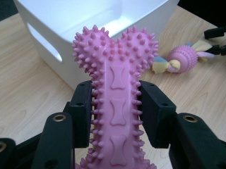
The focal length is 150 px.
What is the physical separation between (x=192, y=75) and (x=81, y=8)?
29.2 cm

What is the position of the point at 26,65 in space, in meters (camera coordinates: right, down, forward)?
(-0.179, -0.039, 0.303)

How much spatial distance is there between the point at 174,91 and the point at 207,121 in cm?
8.0

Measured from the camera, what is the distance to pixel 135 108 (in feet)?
0.26

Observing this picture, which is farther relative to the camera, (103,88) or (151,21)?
(151,21)

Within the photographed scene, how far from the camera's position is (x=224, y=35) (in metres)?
0.40

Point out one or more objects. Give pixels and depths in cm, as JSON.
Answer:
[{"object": "pink spiky bone toy", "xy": [117, 88], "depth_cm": 7.8}]

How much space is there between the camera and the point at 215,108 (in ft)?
1.05

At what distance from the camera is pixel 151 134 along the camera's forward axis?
80 millimetres

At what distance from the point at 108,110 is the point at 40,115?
22.7 cm

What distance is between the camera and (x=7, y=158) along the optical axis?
0.05 meters

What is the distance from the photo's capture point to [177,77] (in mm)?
345

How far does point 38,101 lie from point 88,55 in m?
0.23

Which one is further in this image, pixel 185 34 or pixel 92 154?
pixel 185 34

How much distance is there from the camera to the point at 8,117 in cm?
24.9

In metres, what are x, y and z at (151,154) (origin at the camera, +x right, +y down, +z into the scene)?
(0.063, 0.116, 0.258)

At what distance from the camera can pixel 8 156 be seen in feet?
0.16

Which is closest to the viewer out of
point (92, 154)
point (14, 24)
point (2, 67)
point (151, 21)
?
point (92, 154)
